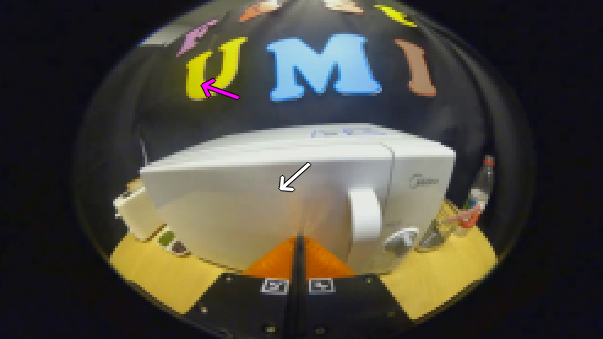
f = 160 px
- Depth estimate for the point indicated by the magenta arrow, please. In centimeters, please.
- The camera is 43.2 cm from the point indicated by the magenta arrow.
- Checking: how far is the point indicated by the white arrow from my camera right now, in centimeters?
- That's 11.3 cm.
